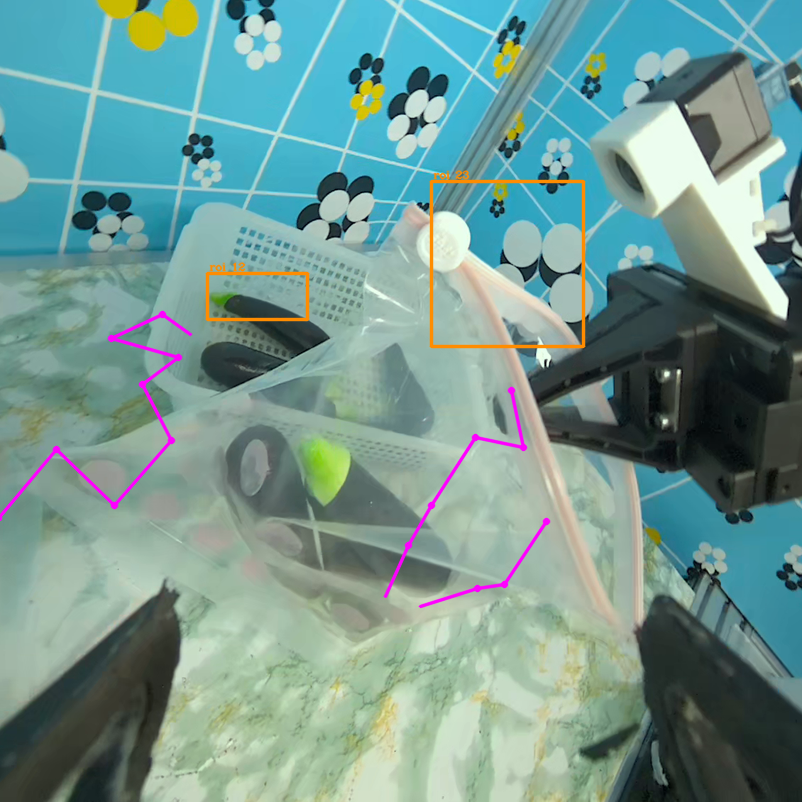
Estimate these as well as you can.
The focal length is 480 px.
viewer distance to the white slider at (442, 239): 15 centimetres
